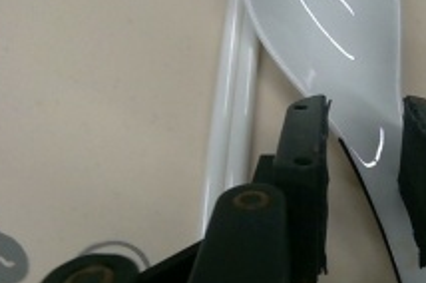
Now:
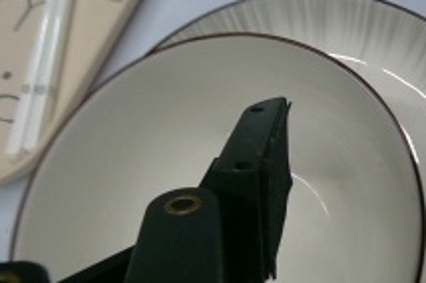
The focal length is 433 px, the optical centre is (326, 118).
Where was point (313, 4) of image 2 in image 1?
out of view
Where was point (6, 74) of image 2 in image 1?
out of view
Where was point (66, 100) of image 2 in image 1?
out of view
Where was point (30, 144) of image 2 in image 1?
out of view
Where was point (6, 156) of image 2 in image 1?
out of view
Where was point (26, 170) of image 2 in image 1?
out of view
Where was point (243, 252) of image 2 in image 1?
on the gripper
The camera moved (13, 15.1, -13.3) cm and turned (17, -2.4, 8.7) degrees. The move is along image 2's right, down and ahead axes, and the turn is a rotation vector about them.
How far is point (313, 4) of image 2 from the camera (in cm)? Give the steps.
Same point in image 1: out of view, so can't triangulate
Depth ≈ 19.8 cm
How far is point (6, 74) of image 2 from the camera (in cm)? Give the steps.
Same point in image 1: out of view, so can't triangulate
Depth ≈ 22.3 cm
